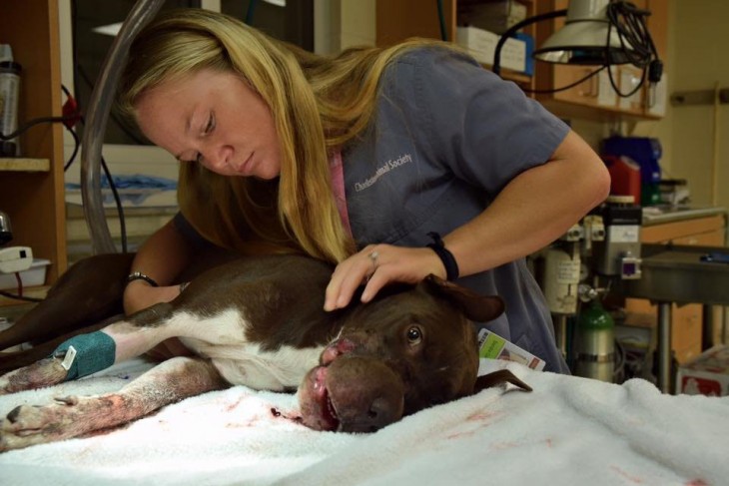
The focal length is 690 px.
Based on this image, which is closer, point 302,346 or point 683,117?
point 302,346

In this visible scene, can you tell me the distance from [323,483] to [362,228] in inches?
31.0

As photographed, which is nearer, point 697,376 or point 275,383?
point 275,383

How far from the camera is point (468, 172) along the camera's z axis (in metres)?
1.45

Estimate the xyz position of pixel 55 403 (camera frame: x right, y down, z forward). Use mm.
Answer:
(-454, 236, 1021)

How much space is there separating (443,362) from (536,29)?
3429 millimetres

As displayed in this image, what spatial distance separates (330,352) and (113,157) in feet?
6.29

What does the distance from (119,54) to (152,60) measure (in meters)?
0.28

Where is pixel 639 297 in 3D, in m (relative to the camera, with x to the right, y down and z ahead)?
(1.03, 0.21, 2.60)

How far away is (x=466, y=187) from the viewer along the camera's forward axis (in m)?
1.53

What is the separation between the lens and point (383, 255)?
122cm

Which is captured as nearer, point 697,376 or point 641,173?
point 697,376

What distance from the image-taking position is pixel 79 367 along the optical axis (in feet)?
3.84

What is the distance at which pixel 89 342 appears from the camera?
3.86ft

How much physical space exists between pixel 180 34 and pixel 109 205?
1278 millimetres

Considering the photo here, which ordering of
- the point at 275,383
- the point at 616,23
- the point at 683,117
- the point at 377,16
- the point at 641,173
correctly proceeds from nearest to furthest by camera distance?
the point at 275,383 → the point at 616,23 → the point at 377,16 → the point at 641,173 → the point at 683,117

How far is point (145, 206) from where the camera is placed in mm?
2625

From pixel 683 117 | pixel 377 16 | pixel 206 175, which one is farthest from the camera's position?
pixel 683 117

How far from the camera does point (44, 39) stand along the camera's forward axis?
1.81 meters

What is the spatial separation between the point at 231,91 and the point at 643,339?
288 cm

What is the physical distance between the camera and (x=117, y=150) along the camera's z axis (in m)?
2.73

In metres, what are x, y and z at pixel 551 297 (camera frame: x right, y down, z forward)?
(0.66, 0.20, 2.47)

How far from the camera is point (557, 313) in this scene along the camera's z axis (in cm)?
249
